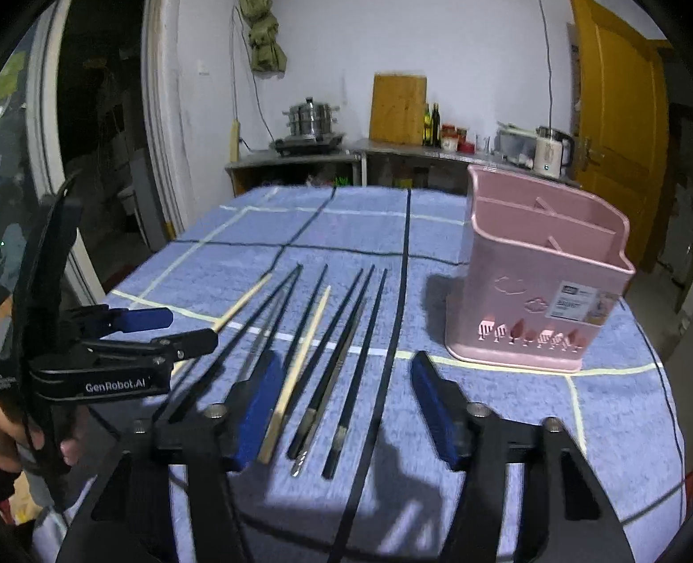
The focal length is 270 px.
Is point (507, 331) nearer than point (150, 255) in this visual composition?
Yes

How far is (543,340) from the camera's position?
6.96 inches

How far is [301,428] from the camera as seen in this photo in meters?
0.163

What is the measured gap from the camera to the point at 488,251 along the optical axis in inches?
6.19

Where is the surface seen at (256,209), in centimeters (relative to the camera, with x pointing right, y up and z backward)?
(-18.4, 14.8, -52.4)

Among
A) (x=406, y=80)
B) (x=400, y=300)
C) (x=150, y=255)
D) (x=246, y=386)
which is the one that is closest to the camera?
(x=246, y=386)

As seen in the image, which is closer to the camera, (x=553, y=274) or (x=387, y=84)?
(x=553, y=274)

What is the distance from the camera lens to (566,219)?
161 millimetres

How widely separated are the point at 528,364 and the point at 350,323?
16.8 centimetres

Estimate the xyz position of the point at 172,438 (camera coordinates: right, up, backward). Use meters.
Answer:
(-0.053, -0.048, -0.061)

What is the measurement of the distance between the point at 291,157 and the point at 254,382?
1.320 m

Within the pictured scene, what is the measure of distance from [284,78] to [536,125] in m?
1.608

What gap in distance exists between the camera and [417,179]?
4.799 feet

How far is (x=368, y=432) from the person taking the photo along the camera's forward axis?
160 mm

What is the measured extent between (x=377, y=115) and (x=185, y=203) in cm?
116.8

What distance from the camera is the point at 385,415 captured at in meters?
0.170

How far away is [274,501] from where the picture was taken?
11.9 centimetres

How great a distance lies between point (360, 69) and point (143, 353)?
1771 millimetres

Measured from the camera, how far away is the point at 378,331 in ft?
0.784

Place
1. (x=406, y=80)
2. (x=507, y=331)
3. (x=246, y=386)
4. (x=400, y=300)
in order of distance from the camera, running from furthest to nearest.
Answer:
(x=406, y=80) > (x=400, y=300) > (x=507, y=331) > (x=246, y=386)

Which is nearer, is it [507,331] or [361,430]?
[361,430]

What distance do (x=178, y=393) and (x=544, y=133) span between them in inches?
59.15

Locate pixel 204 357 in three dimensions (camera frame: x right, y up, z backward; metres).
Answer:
(-0.128, -0.068, -0.216)
